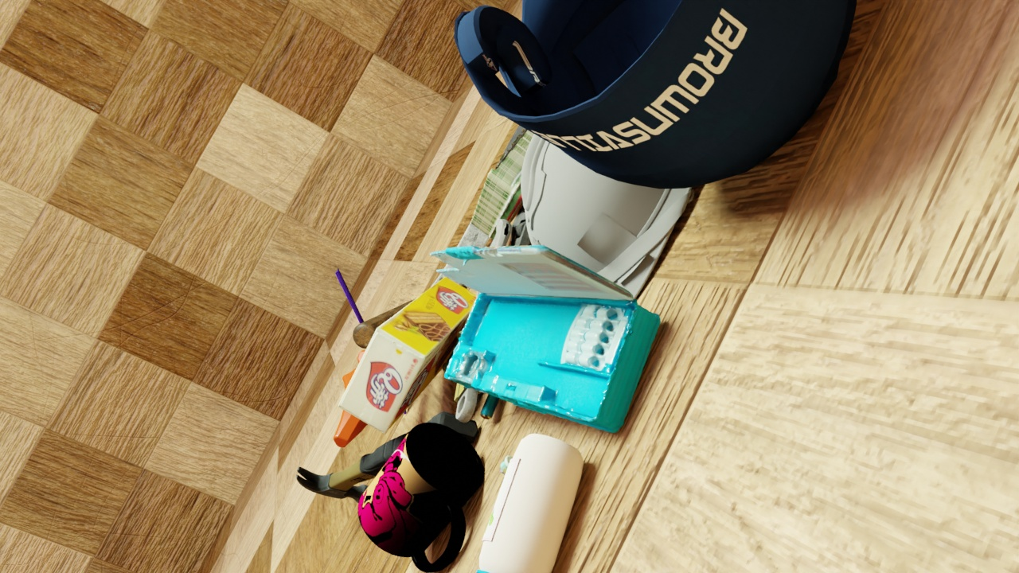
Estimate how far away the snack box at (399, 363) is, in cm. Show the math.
Edges: (447, 277), (367, 424)
True size across the line of sight ≈ 19.8 cm
Size in pixels = sqrt((447 - 367)^2 + (424 - 277)^2) = 167 px
Focal length ≈ 730 px
Distance from the camera = focal length * true size / size in pixels = 730 * 19.8 / 167 = 86.6 cm
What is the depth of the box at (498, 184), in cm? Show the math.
Edges: (524, 132), (481, 230)
True size across the line of sight ≈ 13.5 cm
Size in pixels = sqrt((524 - 481)^2 + (230 - 132)^2) = 107 px
Distance from the camera = focal length * true size / size in pixels = 730 * 13.5 / 107 = 92.1 cm
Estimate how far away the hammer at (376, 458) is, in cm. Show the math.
Edges: (305, 488), (475, 421)
True size across the line of sight ≈ 21.3 cm
Size in pixels = sqrt((475 - 305)^2 + (488 - 421)^2) = 183 px
Distance from the camera = focal length * true size / size in pixels = 730 * 21.3 / 183 = 85.0 cm
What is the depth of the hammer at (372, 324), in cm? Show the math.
Edges: (355, 341), (479, 235)
True size across the line of sight ≈ 21.9 cm
Size in pixels = sqrt((479 - 355)^2 + (341 - 235)^2) = 163 px
Distance from the camera = focal length * true size / size in pixels = 730 * 21.9 / 163 = 98.1 cm
